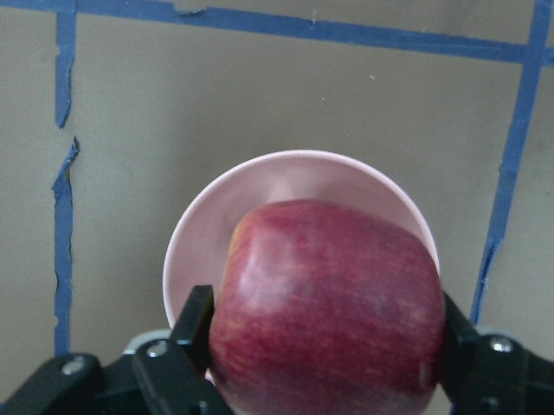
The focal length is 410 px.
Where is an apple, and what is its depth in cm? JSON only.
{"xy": [327, 323], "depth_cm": 11.1}
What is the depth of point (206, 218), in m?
0.206
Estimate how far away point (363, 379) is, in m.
0.111
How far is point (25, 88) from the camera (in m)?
0.210
